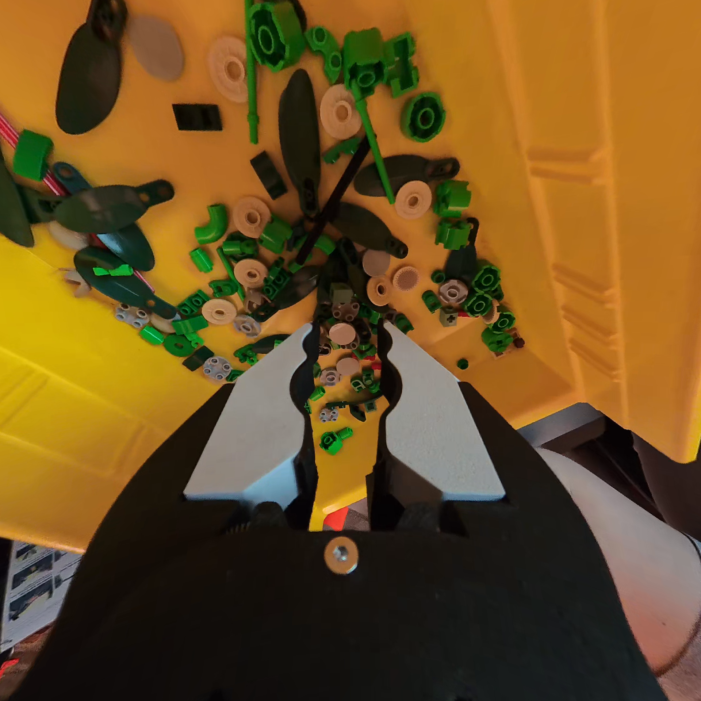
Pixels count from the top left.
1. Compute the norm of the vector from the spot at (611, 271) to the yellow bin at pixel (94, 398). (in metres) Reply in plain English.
0.207 metres or so.
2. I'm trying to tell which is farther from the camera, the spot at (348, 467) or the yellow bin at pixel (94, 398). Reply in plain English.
It's the spot at (348, 467).
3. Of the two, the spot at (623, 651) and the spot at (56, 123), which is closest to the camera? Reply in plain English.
The spot at (623, 651) is closer.
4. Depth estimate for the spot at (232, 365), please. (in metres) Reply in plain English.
About 0.189 metres.
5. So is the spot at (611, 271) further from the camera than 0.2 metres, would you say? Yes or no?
no
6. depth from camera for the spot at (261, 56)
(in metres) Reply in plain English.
0.102 metres from the camera.
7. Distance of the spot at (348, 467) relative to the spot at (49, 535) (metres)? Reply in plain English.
About 0.163 metres apart.
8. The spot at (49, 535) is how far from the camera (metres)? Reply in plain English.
Its depth is about 0.103 metres.
